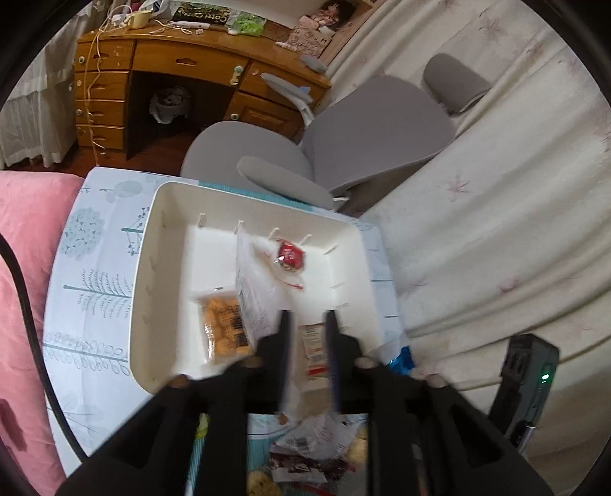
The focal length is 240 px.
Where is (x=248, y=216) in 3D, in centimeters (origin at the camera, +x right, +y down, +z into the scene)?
(-8.2, -6.2, 33.3)

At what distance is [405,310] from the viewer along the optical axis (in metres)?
0.49

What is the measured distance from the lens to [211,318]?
263mm

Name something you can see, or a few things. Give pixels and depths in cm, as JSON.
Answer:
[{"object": "white bin", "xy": [151, 244], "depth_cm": 24.8}]

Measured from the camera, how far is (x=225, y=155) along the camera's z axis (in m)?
0.68

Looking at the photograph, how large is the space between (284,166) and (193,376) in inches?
28.12

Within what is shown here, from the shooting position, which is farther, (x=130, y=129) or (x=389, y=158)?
(x=130, y=129)

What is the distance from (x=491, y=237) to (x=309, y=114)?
0.77 meters

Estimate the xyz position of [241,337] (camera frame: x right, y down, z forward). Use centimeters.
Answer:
(-7.6, 9.4, 26.5)

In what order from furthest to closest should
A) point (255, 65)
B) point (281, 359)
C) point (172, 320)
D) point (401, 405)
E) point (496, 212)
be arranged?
point (255, 65) → point (496, 212) → point (172, 320) → point (281, 359) → point (401, 405)

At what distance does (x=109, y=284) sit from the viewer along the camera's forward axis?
0.23 m

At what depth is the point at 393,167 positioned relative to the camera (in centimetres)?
49.2

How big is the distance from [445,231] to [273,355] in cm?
47.9

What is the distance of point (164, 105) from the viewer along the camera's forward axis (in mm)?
921

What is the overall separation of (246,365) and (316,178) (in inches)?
28.19

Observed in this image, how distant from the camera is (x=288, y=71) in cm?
69.2

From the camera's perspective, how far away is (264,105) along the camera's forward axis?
82.6 cm

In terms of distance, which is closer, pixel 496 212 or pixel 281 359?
pixel 281 359
